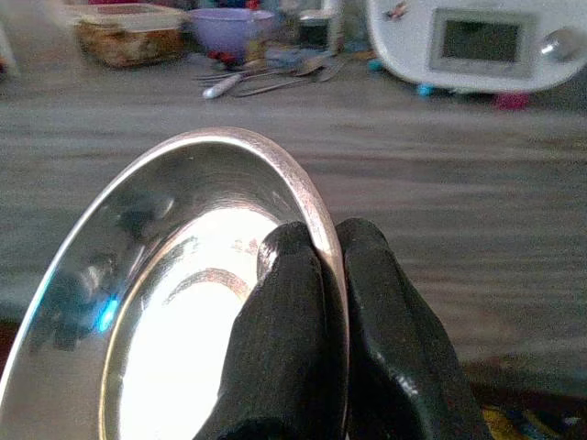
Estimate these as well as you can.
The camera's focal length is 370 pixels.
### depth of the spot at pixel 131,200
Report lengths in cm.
15.7 centimeters

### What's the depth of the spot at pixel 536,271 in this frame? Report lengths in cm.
19.6 centimeters

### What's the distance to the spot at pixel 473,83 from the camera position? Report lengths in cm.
42.7 centimeters

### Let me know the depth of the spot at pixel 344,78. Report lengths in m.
0.498 meters

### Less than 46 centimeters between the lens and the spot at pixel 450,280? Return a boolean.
true

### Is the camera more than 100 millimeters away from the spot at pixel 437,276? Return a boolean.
true

